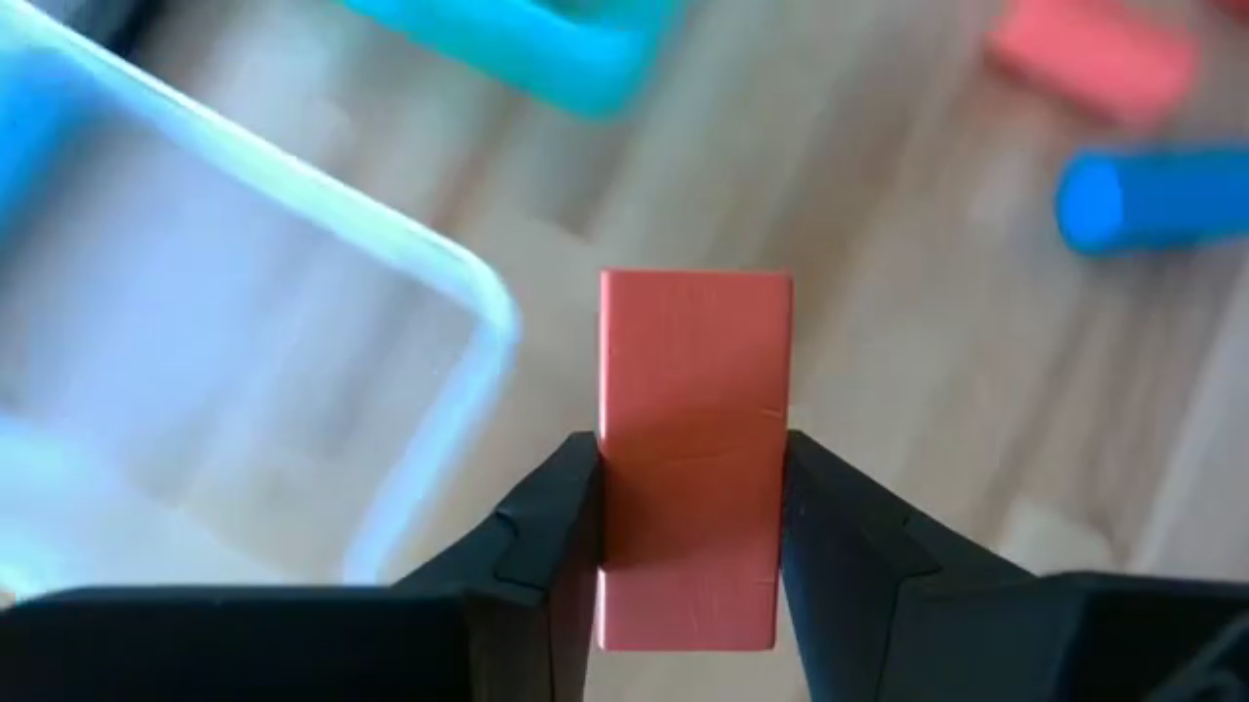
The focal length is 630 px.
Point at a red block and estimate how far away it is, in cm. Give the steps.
Location: (695, 324)
Endpoints: (690, 649), (696, 273)
Size in the image = √((696 − 690)² + (649 − 273)²) = 376 px
Actual size ≈ 5.7 cm
Distance = focal length × actual size / size in the image = 630 × 5.7 / 376 = 9.6 cm
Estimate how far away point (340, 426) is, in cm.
22.0
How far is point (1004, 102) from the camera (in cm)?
23.9
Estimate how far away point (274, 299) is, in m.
0.23
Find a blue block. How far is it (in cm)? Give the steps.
Location: (1160, 197)
Endpoints: (1151, 152), (1155, 247)
Size in the image = √((1155 − 1151)² + (247 − 152)²) = 95 px
Actual size ≈ 3.2 cm
Distance = focal length × actual size / size in the image = 630 × 3.2 / 95 = 21.2 cm
